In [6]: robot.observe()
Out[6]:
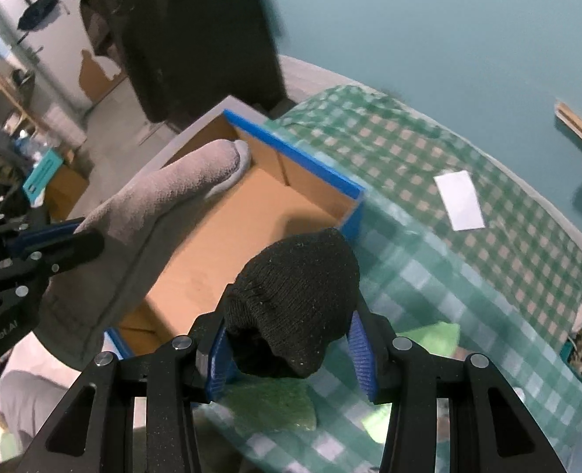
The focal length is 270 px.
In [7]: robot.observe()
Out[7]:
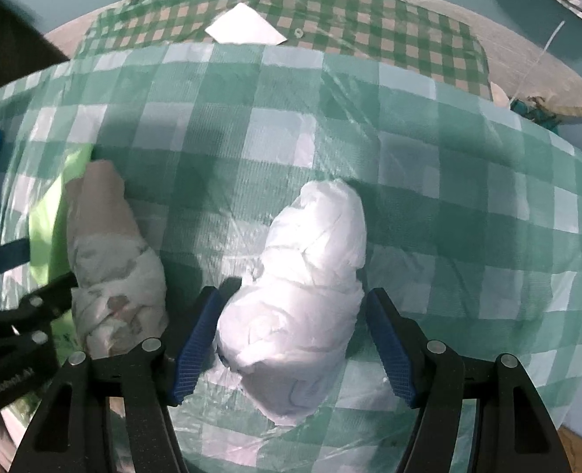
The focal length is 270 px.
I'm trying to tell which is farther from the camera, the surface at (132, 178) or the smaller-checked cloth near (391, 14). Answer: smaller-checked cloth near (391, 14)
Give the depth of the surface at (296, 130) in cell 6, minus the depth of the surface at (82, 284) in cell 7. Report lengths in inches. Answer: 29.6
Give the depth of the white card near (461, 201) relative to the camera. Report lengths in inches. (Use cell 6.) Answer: 25.9
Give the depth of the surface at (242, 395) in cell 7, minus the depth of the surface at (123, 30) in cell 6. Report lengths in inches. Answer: -14.6
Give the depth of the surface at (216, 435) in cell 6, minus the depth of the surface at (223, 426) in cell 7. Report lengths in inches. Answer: 6.2
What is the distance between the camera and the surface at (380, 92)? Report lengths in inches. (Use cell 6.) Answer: 31.4
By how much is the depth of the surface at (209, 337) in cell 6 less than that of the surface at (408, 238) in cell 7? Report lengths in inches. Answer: 1.7
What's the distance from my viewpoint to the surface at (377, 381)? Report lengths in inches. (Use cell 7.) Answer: 4.7
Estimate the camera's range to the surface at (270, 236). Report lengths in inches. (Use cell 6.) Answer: 14.5
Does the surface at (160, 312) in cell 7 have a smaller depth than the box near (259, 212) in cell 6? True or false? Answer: True.
